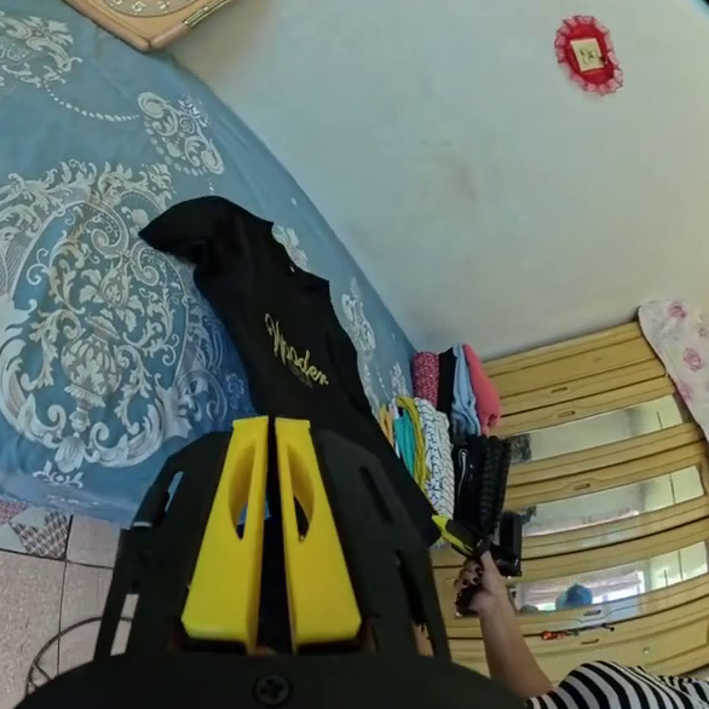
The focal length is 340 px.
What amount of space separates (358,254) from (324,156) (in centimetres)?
49.4

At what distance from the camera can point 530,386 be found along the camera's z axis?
209.7 centimetres

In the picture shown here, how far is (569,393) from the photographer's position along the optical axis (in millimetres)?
1953

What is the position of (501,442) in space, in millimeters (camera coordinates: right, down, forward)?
(711, 377, 1533)

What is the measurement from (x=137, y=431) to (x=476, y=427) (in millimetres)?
1651

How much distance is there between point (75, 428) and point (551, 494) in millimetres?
2218

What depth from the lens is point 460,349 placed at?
1886 millimetres

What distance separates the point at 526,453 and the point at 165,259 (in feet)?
6.99

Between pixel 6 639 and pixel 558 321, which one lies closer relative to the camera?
pixel 6 639

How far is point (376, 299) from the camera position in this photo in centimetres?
170.8

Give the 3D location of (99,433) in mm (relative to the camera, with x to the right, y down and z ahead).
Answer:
(-283, 77, 300)

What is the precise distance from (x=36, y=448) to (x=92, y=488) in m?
0.09

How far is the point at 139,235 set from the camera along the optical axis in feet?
1.51

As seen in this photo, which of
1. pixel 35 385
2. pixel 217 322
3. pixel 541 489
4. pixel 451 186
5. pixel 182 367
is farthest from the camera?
pixel 541 489

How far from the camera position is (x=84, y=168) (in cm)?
38.9

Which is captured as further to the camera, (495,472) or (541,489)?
(541,489)

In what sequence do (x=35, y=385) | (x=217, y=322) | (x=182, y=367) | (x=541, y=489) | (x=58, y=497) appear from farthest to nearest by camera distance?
1. (x=541, y=489)
2. (x=217, y=322)
3. (x=182, y=367)
4. (x=58, y=497)
5. (x=35, y=385)

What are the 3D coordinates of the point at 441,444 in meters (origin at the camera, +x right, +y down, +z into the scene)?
(0.321, 0.311, 1.202)

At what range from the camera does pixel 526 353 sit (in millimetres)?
2229

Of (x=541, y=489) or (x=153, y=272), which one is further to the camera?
(x=541, y=489)

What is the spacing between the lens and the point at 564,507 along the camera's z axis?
66.65 inches

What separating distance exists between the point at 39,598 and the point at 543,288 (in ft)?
8.27

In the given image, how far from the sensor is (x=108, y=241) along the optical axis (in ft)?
1.31
